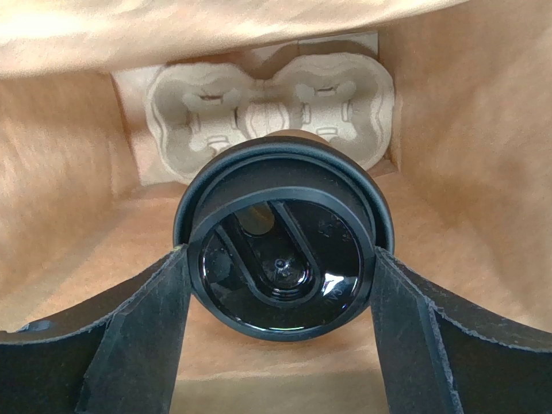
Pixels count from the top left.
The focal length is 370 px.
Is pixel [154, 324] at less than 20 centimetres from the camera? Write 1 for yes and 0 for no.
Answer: 1
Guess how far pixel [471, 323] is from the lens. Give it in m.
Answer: 0.075 metres
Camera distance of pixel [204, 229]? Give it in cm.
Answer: 12.9 centimetres
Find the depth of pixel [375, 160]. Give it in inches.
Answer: 14.4 inches
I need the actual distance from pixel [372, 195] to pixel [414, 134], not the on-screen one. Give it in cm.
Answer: 20.2 centimetres
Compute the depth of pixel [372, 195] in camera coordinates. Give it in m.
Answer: 0.134 metres
